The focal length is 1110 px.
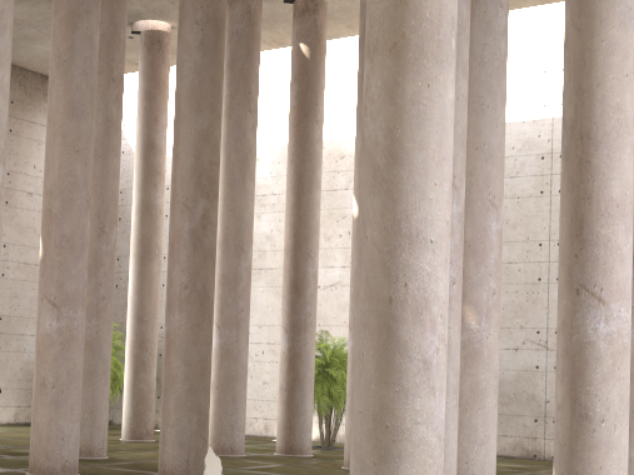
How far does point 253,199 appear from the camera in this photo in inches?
955

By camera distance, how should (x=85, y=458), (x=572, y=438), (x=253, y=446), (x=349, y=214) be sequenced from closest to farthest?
(x=572, y=438) < (x=85, y=458) < (x=253, y=446) < (x=349, y=214)

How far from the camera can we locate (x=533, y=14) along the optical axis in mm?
28384

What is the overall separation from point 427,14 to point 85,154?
9.61 metres

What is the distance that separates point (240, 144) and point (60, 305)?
767cm

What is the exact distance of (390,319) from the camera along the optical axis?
935 cm

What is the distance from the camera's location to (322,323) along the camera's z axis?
99.0ft

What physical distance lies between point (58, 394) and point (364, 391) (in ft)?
30.4

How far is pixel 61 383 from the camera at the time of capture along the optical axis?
17.4 meters

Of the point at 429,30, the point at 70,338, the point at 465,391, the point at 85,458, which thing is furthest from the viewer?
the point at 85,458

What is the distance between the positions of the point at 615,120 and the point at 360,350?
16.1 feet

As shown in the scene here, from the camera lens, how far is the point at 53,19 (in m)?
18.3

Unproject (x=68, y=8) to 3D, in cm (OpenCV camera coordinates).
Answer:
(-408, -375, 1816)

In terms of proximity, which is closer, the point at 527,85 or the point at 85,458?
the point at 85,458

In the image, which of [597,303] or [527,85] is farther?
[527,85]

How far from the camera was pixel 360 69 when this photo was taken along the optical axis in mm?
22520

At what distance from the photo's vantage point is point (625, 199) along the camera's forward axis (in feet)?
41.6

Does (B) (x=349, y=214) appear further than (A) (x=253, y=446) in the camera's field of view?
Yes

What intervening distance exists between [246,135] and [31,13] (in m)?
7.30

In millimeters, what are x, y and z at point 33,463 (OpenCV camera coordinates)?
(-4556, 3622, 17347)

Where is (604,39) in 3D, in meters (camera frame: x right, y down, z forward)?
(3.18, -2.19, 12.83)

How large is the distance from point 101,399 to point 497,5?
1035 centimetres

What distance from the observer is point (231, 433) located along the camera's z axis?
23374 mm
